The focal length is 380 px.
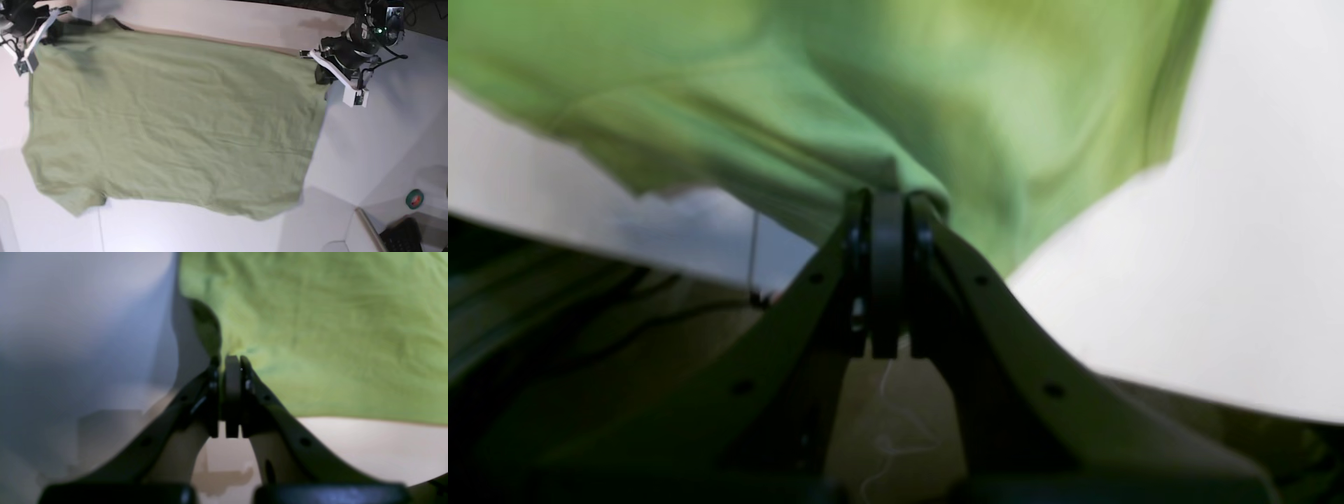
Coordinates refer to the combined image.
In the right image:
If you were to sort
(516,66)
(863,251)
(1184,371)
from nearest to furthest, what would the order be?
1. (863,251)
2. (516,66)
3. (1184,371)

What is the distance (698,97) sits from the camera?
0.136 m

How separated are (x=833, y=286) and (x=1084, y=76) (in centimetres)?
12.3

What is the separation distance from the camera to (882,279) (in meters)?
0.091

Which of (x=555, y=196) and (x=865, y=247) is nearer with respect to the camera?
(x=865, y=247)

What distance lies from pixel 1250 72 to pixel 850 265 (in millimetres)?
164

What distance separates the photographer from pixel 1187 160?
0.151 metres

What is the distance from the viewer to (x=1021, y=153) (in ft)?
0.468

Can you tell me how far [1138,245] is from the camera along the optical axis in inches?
6.52

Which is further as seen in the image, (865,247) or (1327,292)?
(1327,292)

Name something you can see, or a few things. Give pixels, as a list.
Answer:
- t-shirt (811,91)

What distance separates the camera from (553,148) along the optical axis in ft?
0.528

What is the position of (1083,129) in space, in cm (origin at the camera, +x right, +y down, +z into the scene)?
(7.0, -4.7, 14.5)

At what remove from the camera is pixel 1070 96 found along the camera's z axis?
14.2 cm

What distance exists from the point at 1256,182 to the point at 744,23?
0.679ft

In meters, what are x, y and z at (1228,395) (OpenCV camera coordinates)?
(0.167, 0.072, 0.191)

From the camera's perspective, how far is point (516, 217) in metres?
0.174

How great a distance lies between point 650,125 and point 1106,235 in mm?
184
